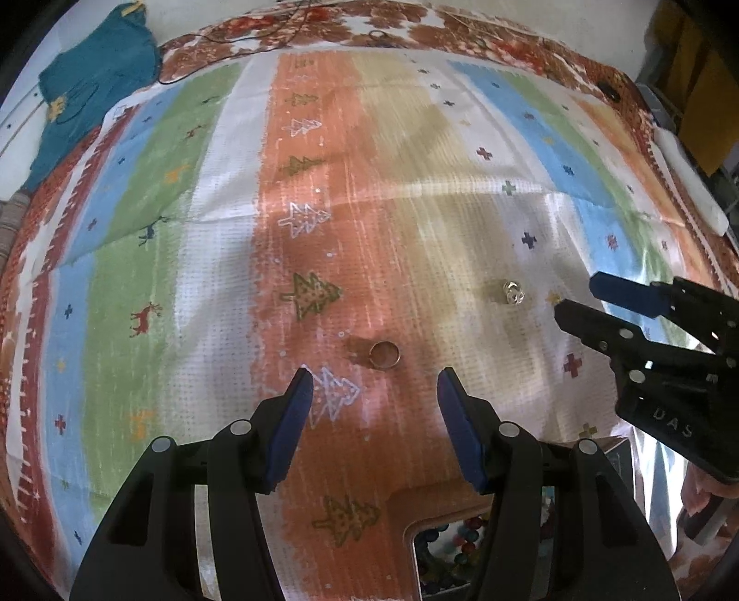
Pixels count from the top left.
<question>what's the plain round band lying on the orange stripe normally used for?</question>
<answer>It's normally worn on a finger as jewellery.</answer>
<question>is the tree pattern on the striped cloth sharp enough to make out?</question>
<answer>yes, clear enough</answer>
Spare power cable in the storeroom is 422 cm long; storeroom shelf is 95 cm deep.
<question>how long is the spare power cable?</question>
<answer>422 cm</answer>
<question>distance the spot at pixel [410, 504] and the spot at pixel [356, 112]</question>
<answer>Around 14.6 inches.</answer>
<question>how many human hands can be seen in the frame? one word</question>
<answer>One</answer>
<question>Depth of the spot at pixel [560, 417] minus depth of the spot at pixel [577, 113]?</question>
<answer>Something like -8.6 inches.</answer>
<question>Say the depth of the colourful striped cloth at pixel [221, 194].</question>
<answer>Close to 8.4 inches.</answer>
